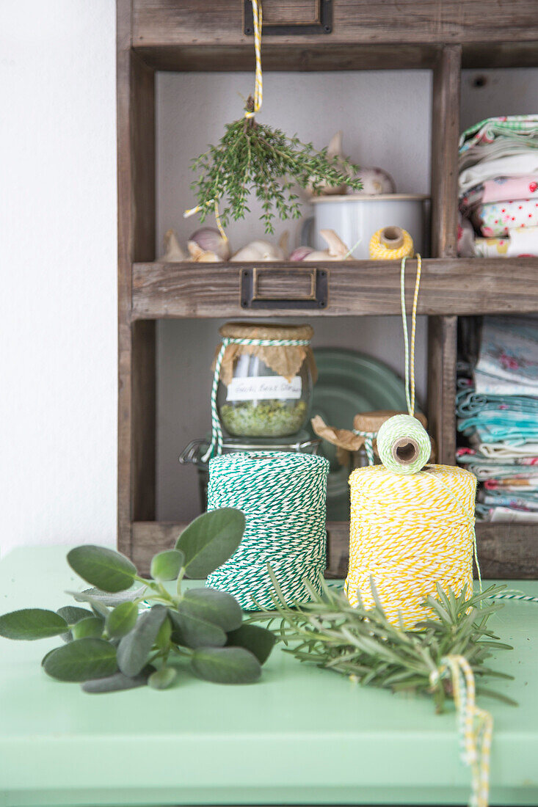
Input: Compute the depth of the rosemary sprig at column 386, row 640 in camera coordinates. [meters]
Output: Roughly 0.801 m
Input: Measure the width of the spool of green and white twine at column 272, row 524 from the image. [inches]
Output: Roughly 3.6 in
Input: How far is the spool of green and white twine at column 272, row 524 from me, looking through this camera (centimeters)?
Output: Roughly 91.9 cm
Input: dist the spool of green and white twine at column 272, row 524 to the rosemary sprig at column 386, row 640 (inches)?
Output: Roughly 6.2 in
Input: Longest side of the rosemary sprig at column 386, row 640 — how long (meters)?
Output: Roughly 0.178 m
